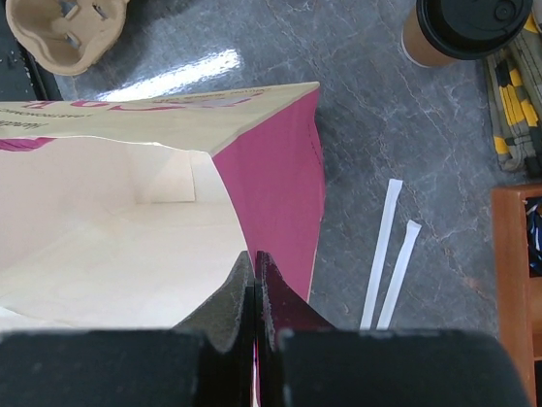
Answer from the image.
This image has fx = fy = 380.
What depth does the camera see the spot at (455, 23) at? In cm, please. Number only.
30.1
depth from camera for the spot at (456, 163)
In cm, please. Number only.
41.5
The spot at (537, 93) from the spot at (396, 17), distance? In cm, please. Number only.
15.7
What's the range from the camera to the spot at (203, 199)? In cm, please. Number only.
38.1
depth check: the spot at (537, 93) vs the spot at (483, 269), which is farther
spot at (483, 269)
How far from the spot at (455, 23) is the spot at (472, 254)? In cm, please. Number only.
24.7
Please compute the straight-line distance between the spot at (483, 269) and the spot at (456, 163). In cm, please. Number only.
12.3
